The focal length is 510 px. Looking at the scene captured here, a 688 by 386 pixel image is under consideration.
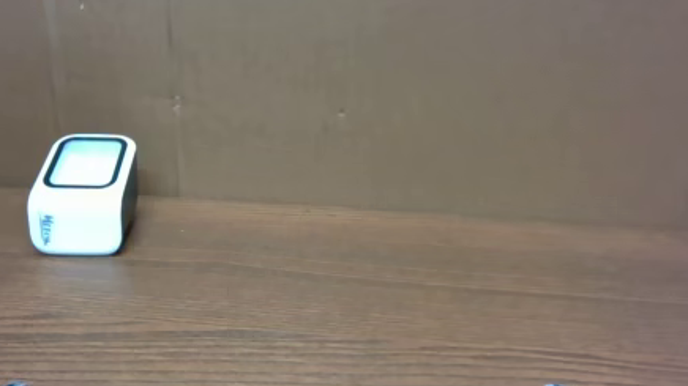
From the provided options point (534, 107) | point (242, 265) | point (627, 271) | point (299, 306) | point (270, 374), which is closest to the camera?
point (270, 374)

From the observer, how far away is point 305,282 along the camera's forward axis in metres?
0.472

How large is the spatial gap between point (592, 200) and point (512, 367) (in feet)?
1.113

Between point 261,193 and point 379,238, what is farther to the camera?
point 261,193

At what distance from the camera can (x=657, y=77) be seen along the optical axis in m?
0.603

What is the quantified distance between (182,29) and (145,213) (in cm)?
21.4

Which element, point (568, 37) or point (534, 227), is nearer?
point (568, 37)

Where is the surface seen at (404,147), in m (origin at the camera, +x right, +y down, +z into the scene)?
(0.069, -0.053, 0.624)

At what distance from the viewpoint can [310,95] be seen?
23.48 inches

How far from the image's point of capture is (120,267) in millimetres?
463

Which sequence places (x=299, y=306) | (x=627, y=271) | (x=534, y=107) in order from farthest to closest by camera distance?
(x=534, y=107) → (x=627, y=271) → (x=299, y=306)

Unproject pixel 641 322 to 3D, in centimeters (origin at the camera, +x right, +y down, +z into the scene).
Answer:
(25.5, 11.3, 46.9)

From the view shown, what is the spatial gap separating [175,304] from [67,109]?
32.4 cm

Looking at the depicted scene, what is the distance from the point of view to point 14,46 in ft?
1.838

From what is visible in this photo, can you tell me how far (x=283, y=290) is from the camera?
457mm

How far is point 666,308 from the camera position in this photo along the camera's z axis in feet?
1.627

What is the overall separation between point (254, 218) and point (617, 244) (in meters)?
0.411

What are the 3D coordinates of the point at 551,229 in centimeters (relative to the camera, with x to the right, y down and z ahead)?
(24.2, 4.4, 63.7)

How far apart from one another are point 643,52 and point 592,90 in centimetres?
5.8

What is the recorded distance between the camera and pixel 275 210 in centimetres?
61.6

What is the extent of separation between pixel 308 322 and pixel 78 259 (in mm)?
241

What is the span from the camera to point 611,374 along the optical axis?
39.7cm

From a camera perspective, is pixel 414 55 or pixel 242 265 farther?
pixel 414 55
